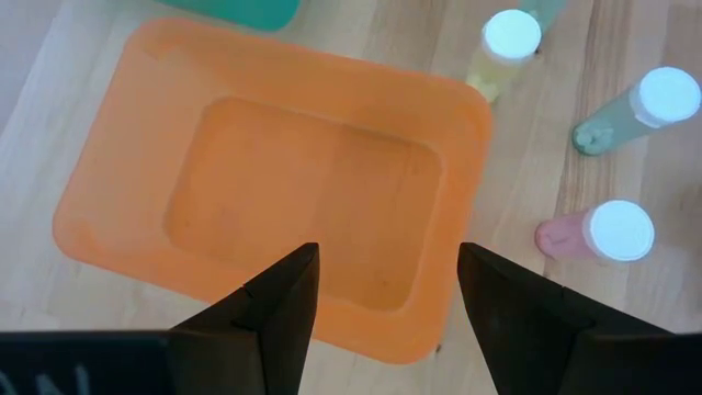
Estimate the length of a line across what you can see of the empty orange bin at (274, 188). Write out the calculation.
Physical span ≈ 18.9 cm
Opposite edges: (88, 141), (463, 231)
Span in the image = sqrt((463 - 88)^2 + (231 - 141)^2) = 386 px
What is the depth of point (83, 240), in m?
0.170
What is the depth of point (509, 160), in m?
0.224
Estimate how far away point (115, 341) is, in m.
0.036
